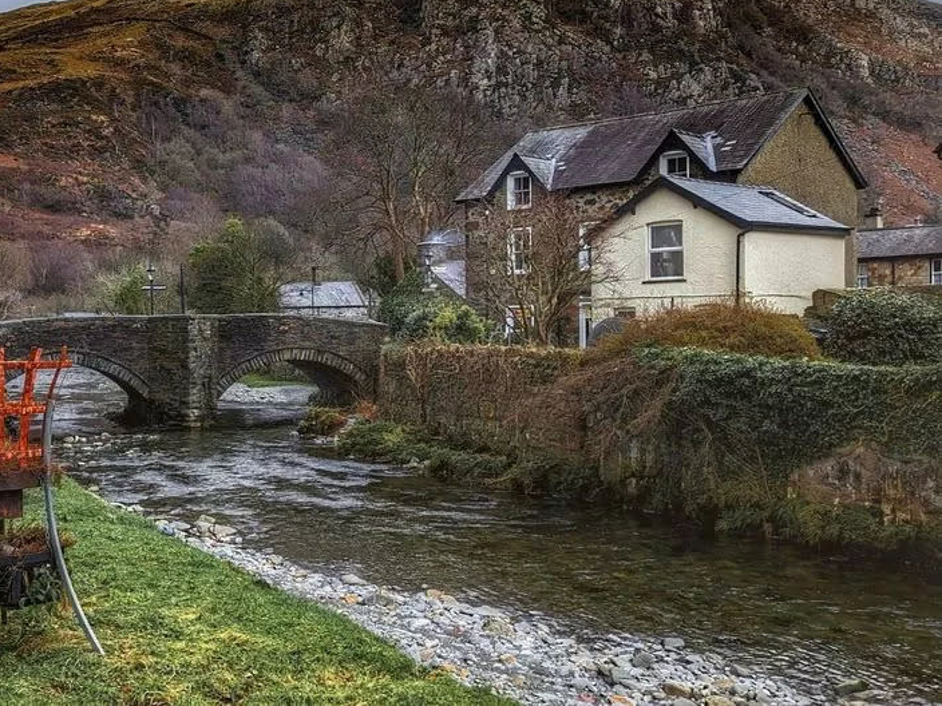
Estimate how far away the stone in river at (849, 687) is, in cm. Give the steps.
Opposite edges: (834, 691), (867, 683)
Real span: about 31.3 cm
Apparent span = sqrt((867 - 834)^2 + (691 - 683)^2) = 34 px
Focal length: about 950 px
Depth = focal length * real span / apparent span = 950 * 31.3 / 34 = 874.6 cm
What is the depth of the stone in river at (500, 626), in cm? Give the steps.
Opposite edges: (481, 624), (515, 630)
Real span: about 36.1 cm
Apparent span = sqrt((515 - 481)^2 + (630 - 624)^2) = 35 px
Depth = focal length * real span / apparent span = 950 * 36.1 / 35 = 979.9 cm
